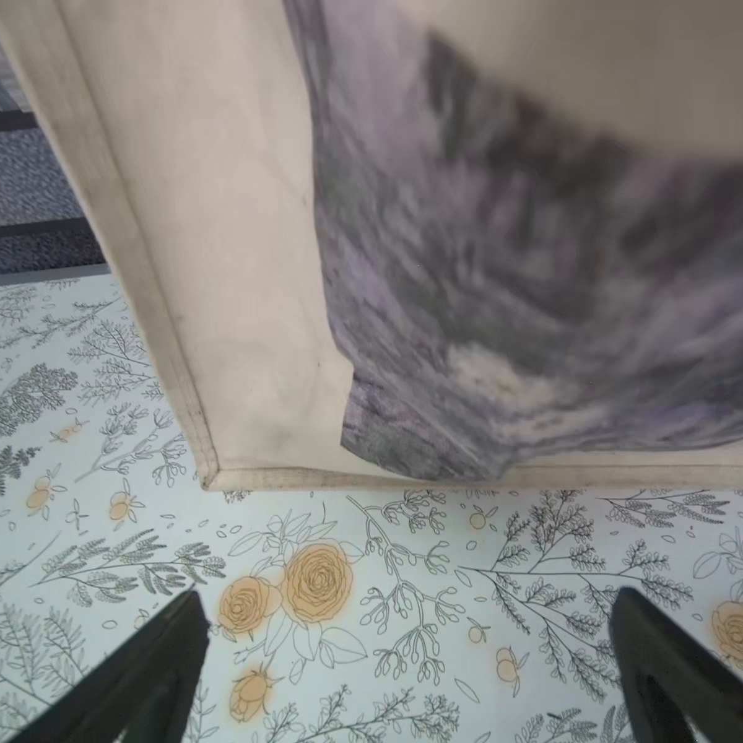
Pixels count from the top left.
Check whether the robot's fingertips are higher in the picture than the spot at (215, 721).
yes
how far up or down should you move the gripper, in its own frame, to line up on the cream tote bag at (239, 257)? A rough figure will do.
up: 0.05 m
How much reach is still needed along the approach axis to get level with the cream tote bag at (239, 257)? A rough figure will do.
about 0.09 m
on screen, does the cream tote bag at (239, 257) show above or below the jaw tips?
above
